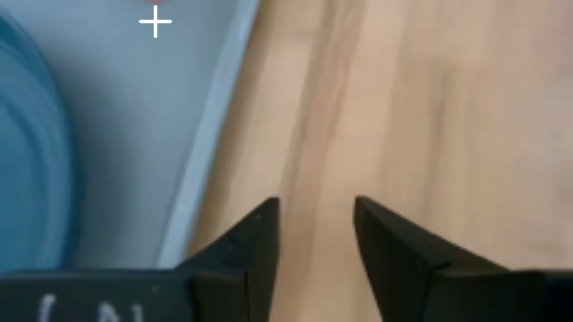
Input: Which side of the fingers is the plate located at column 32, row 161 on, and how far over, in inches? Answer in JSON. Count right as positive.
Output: {"right_in": -5.8}
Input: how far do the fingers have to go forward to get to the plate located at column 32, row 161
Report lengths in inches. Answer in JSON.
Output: {"value_in": 1.9}
